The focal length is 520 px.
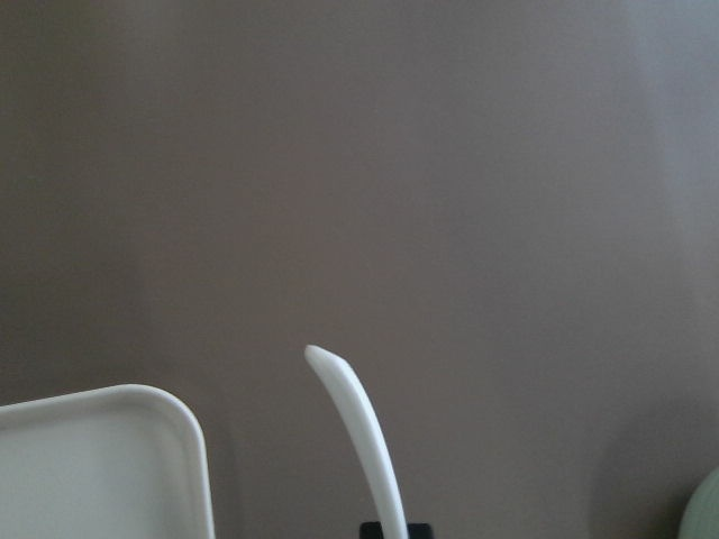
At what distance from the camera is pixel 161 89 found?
0.269 m

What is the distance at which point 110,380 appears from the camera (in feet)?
0.801

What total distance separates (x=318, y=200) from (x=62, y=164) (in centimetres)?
12.6

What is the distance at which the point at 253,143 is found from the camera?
0.912ft

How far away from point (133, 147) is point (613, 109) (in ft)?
0.972

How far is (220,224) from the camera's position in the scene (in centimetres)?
26.7

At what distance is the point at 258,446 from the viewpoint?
25.7cm

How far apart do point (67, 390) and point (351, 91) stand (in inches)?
8.31

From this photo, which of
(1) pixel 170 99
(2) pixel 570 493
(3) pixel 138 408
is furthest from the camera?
(2) pixel 570 493

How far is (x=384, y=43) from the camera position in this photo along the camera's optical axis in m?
0.307

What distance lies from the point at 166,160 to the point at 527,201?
8.13 inches

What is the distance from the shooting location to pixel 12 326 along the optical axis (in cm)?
23.7

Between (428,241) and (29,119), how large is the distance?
211 mm

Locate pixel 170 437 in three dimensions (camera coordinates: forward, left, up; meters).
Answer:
(0.245, 0.089, -0.077)

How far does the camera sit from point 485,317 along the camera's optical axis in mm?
299

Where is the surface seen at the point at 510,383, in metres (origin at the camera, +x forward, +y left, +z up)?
(0.297, -0.085, -0.063)

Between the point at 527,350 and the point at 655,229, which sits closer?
the point at 527,350

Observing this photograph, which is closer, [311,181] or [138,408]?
[138,408]

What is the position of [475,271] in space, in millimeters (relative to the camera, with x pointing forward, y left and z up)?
(301, -67, 1)

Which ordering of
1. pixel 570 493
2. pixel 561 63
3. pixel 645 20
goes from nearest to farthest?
pixel 570 493, pixel 561 63, pixel 645 20

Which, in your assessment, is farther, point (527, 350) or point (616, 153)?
point (616, 153)

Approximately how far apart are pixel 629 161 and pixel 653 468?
7.61 inches

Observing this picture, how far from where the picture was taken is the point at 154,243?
258mm
